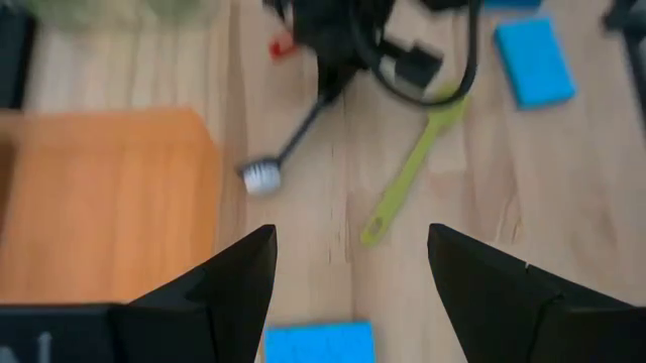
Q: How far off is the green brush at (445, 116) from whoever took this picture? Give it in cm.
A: approx. 36.4 cm
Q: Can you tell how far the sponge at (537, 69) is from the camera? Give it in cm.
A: approx. 36.6 cm
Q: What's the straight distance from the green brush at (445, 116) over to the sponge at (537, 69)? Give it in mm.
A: approx. 119 mm
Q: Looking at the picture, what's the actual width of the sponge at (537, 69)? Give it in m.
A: approx. 0.065 m
